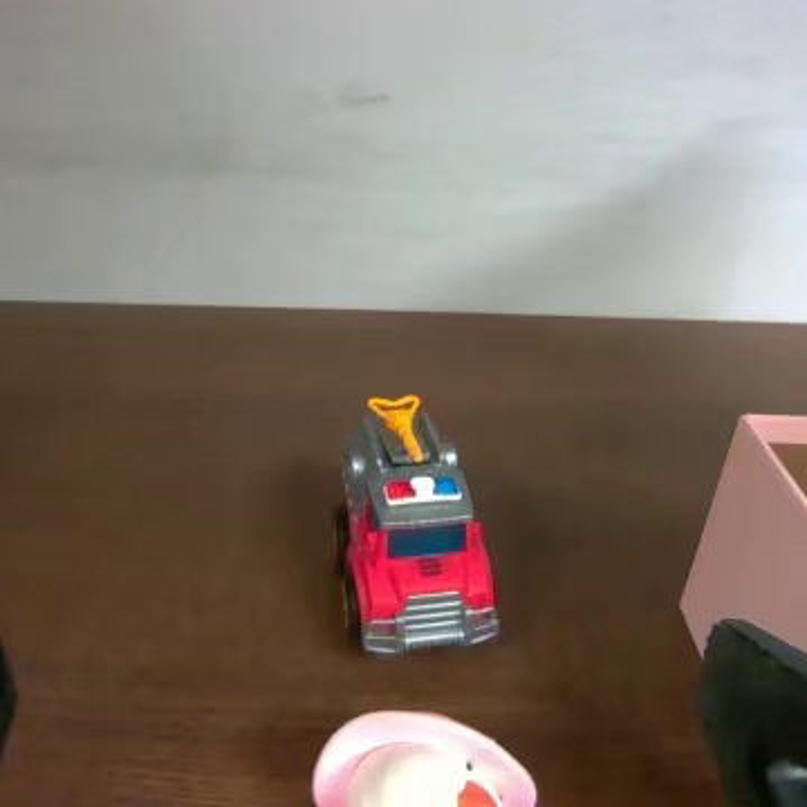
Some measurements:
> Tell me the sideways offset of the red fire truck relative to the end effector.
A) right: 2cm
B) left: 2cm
A
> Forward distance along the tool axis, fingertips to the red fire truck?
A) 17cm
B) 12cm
A
